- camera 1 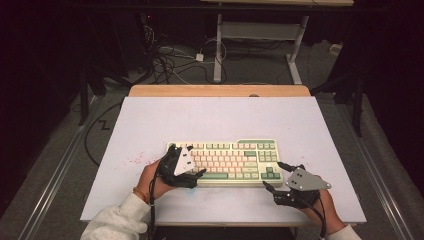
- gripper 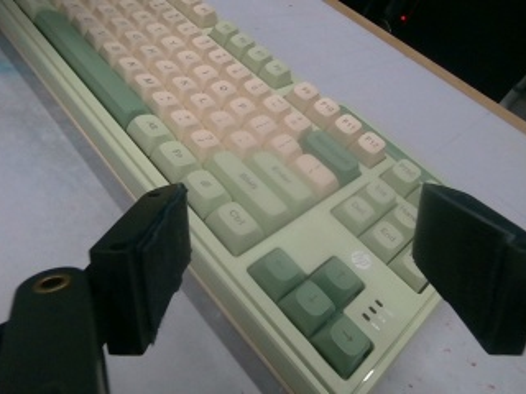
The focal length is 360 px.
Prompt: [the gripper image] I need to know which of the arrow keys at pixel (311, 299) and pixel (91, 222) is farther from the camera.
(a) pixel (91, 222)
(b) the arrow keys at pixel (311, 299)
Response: (a) pixel (91, 222)

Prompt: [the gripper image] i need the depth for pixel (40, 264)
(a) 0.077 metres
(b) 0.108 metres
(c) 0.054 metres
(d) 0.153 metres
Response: (d) 0.153 metres

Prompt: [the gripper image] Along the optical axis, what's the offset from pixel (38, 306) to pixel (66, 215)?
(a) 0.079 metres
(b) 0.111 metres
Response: (b) 0.111 metres

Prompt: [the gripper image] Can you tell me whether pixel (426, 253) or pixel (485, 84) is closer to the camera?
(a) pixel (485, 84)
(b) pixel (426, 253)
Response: (b) pixel (426, 253)

